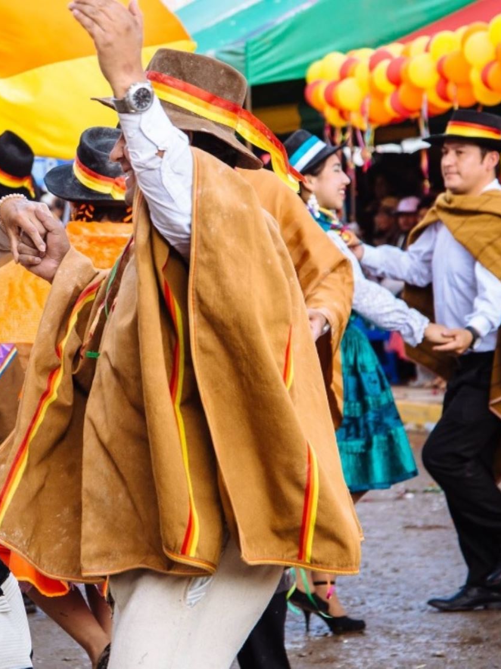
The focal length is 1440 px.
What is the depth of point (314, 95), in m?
12.34
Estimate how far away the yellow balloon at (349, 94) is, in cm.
1174.2
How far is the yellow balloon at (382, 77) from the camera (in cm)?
1132.0
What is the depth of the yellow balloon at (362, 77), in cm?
1162.5
